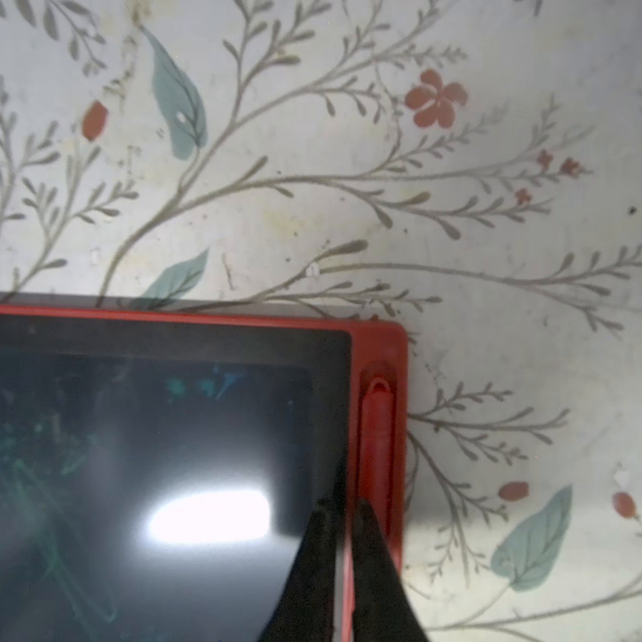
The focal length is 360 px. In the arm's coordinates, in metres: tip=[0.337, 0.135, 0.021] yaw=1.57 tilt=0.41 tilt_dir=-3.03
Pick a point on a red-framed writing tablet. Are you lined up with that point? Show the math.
Red-framed writing tablet: at (127, 318)
Spot straight below the gripper: (350, 498)
Error right in the picture ≈ -0.062 m
Error up in the picture ≈ 0.049 m
Picture right, in the arm's axes = (cos(yaw), sin(yaw)) = (cos(1.57), sin(1.57)) = (0.001, 1.000)
Picture up, in the arm's axes = (-sin(yaw), cos(yaw)) = (-1.000, 0.001)
Move = error right * picture right + error up * picture up = -0.062 * (0.001, 1.000) + 0.049 * (-1.000, 0.001) = (-0.049, -0.062) m
Goal = tip + move = (0.337, 0.135) + (-0.049, -0.062) = (0.288, 0.073) m
Distance to move = sqrt((-0.049)^2 + (-0.062)^2) = 0.079 m
Lined up (within 0.02 m)? 0.079 >= 0.02, so no
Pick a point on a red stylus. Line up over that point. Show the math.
Red stylus: at (375, 428)
Spot straight below the gripper: (350, 498)
Error right in the picture ≈ 0.007 m
Error up in the picture ≈ 0.022 m
Picture right, in the arm's axes = (cos(yaw), sin(yaw)) = (cos(1.57), sin(1.57)) = (0.001, 1.000)
Picture up, in the arm's axes = (-sin(yaw), cos(yaw)) = (-1.000, 0.001)
Move = error right * picture right + error up * picture up = 0.007 * (0.001, 1.000) + 0.022 * (-1.000, 0.001) = (-0.022, 0.007) m
Goal = tip + move = (0.337, 0.135) + (-0.022, 0.007) = (0.315, 0.142) m
Distance to move = sqrt((-0.022)^2 + 0.007^2) = 0.023 m
Lined up before moving (within 0.02 m)? 0.023 >= 0.02, so no
